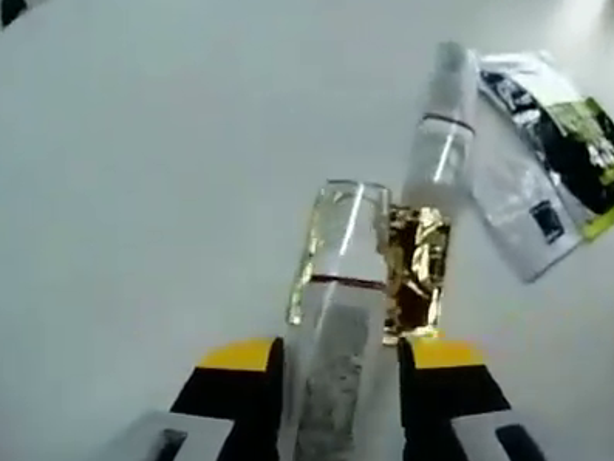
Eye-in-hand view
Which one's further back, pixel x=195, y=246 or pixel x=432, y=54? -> Pixel x=432, y=54
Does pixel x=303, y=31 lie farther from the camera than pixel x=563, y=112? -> Yes
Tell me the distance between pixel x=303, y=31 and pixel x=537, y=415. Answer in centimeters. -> Around 29.1 centimeters
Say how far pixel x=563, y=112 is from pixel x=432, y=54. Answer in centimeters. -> Around 11.2 centimeters
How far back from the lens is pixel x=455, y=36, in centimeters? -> Around 22.0 centimeters
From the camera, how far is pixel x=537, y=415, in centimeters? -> Around 10.3 centimeters
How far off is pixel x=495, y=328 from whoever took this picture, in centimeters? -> Around 12.4 centimeters
